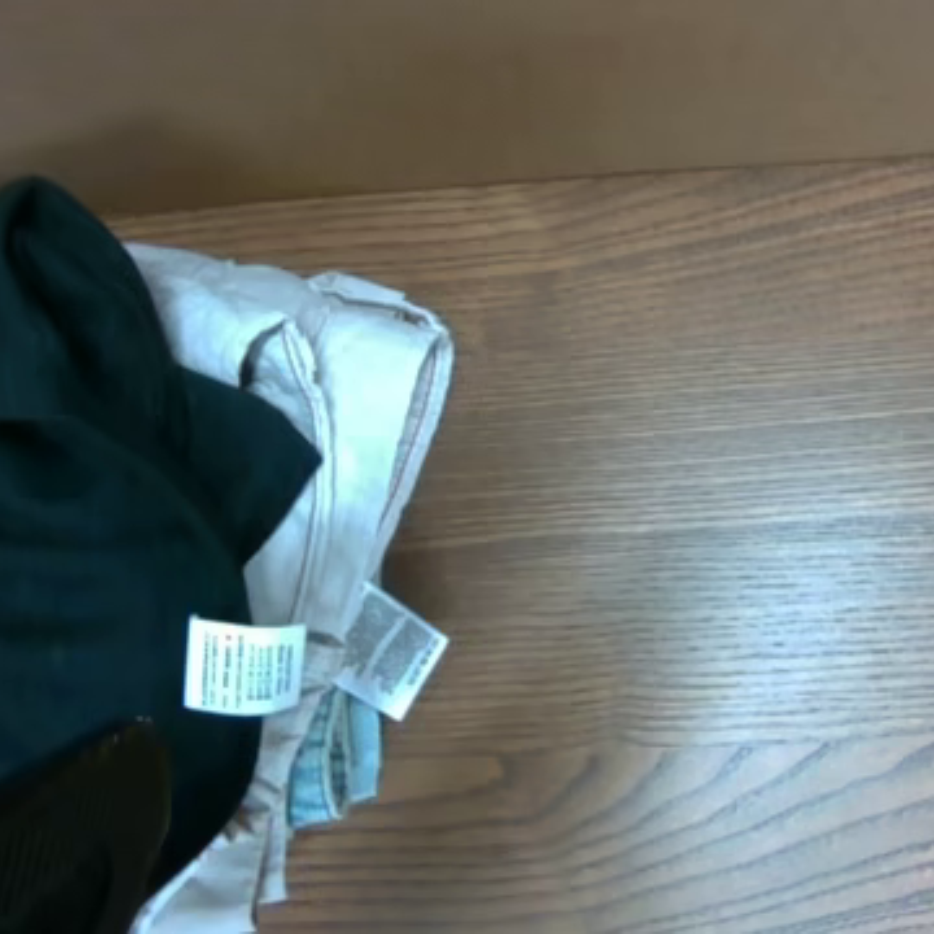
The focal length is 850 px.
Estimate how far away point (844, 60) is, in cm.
29.7
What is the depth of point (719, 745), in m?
0.34
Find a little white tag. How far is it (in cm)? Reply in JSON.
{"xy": [245, 660], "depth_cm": 23.6}
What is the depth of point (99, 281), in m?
0.23
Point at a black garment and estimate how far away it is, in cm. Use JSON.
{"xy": [19, 491], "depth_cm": 22.3}
